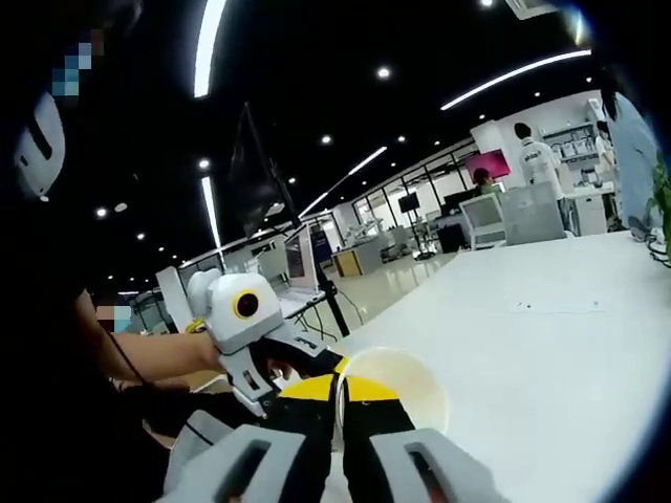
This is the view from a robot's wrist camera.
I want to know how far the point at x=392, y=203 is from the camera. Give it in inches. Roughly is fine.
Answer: Roughly 210 in from the viewpoint.
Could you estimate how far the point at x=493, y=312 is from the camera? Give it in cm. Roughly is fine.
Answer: The point at x=493, y=312 sits about 46 cm away.
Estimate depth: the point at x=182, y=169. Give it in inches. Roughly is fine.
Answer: Looks like 88 in.
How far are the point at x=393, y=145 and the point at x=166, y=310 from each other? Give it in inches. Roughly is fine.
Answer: roughly 275 in
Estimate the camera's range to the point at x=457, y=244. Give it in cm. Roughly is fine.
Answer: Roughly 382 cm from the viewpoint.
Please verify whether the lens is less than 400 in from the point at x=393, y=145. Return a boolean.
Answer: True
